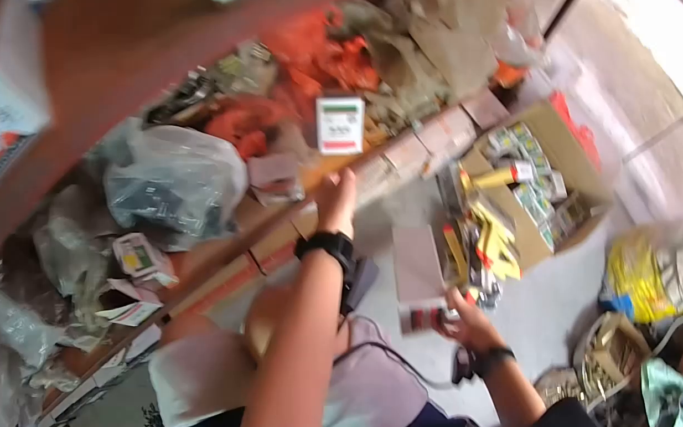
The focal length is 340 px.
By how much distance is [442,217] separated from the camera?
35.16 inches

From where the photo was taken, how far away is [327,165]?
1.942ft

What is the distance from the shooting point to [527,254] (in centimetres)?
83.0

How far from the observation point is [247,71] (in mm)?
521

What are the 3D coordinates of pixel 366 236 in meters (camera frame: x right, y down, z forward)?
(0.063, 0.056, 0.851)

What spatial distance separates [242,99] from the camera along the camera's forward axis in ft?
1.729

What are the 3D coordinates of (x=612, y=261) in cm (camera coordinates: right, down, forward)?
(86.8, 12.7, 82.5)

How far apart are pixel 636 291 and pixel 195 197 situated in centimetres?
116.1

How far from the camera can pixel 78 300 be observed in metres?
0.432

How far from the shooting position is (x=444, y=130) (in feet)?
2.653

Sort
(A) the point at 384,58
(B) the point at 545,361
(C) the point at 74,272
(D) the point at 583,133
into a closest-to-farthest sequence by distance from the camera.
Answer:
(C) the point at 74,272, (A) the point at 384,58, (B) the point at 545,361, (D) the point at 583,133

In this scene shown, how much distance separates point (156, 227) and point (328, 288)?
321 millimetres

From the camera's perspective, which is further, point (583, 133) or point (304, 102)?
point (583, 133)

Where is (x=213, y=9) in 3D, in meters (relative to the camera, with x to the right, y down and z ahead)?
(-0.090, -0.148, 0.200)

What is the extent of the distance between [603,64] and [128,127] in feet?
6.124

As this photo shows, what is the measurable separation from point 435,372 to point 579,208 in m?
0.650

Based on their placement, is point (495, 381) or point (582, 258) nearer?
point (495, 381)

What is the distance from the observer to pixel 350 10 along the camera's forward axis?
554mm

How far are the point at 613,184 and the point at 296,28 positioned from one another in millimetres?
1105

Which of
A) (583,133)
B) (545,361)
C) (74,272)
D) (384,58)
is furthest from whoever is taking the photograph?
(583,133)

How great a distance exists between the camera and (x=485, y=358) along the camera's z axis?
447 mm

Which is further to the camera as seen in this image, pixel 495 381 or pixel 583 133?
pixel 583 133

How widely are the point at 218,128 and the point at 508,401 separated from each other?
1.894 feet
